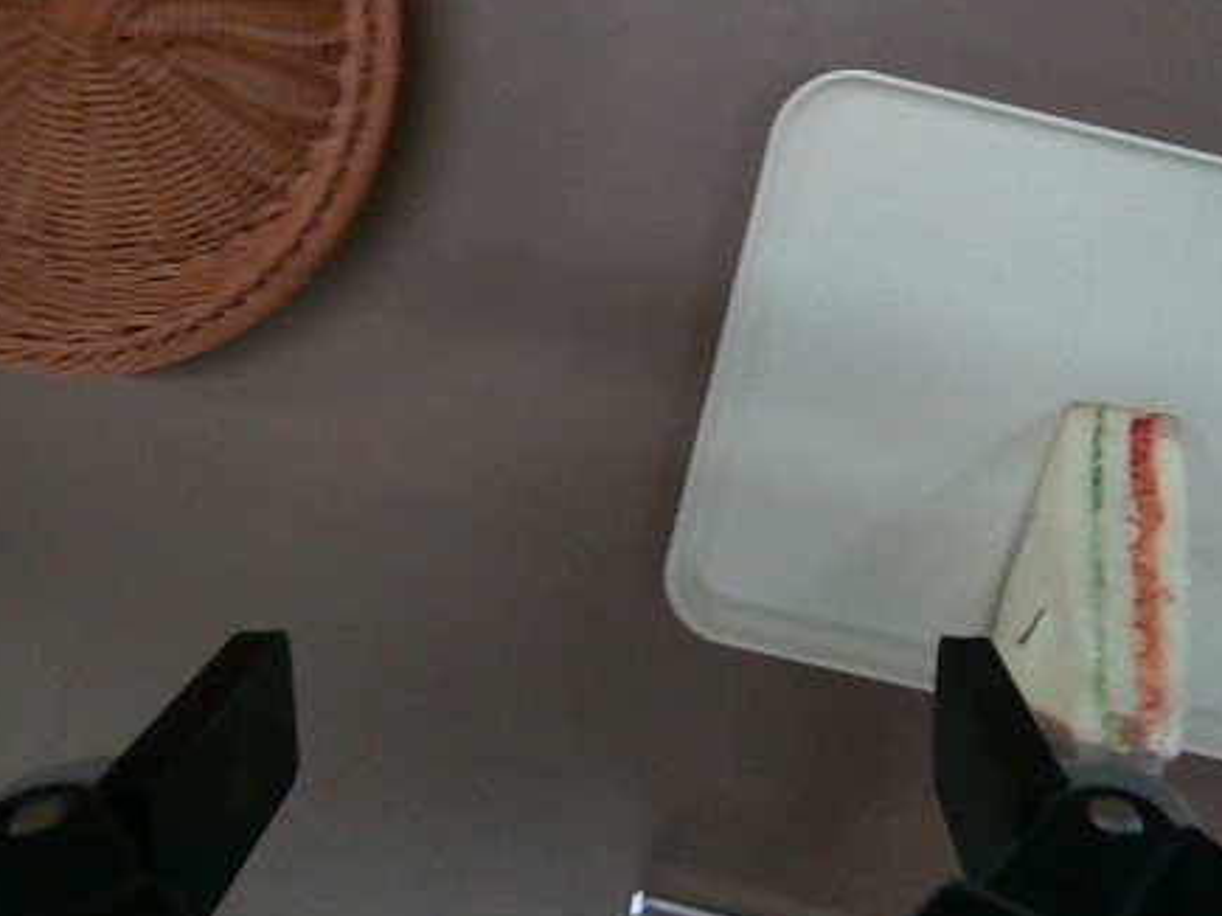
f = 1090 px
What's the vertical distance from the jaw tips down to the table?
~32.2 centimeters
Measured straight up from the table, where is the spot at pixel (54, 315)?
~3.9 centimeters
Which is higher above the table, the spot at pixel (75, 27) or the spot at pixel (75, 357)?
the spot at pixel (75, 357)
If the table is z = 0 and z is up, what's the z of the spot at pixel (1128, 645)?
~8.5 centimeters
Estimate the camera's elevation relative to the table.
~47.0 centimeters
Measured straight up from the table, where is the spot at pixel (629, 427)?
~0.0 centimeters
